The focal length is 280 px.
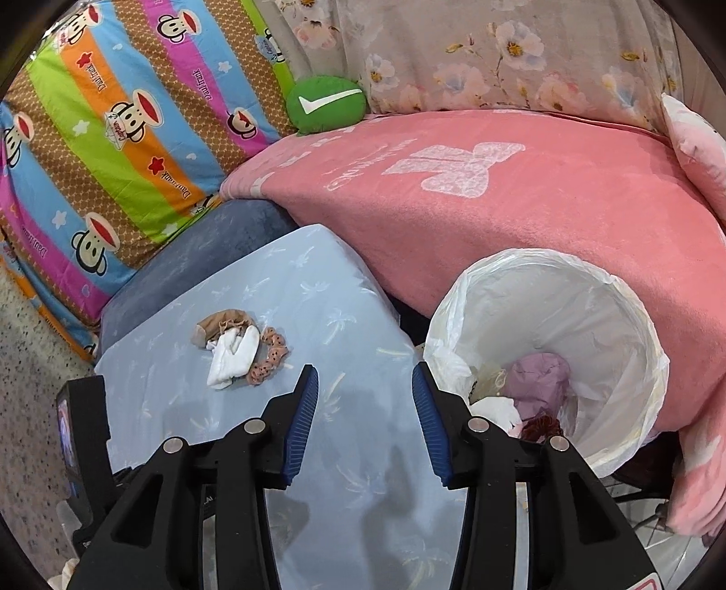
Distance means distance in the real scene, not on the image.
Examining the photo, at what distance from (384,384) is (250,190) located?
0.806 metres

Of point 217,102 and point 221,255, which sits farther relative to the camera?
point 217,102

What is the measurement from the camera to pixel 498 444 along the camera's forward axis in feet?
0.223

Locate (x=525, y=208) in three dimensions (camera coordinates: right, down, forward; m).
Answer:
(0.212, -0.128, 0.312)

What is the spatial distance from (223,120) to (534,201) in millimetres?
1091

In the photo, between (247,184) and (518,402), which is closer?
(518,402)

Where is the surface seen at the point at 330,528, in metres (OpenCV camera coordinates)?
(-0.028, 0.180, 0.173)

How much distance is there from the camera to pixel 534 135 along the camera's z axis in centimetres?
47.2

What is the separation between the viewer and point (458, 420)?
0.083m

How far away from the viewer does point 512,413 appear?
34.0 centimetres

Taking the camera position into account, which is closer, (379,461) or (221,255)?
(379,461)

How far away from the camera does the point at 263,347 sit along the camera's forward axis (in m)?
0.331

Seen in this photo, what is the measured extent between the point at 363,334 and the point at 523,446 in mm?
240

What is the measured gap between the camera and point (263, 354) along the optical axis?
12.76 inches

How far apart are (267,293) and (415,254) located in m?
0.247

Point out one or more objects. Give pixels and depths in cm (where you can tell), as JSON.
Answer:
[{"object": "lined bin", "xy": [635, 318]}, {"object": "blue sheet", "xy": [345, 291], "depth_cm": 36.2}, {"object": "pink blanket", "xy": [522, 204], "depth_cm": 31.8}]

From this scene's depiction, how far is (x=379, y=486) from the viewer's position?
19.0 cm

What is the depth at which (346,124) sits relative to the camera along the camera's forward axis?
102.8 centimetres
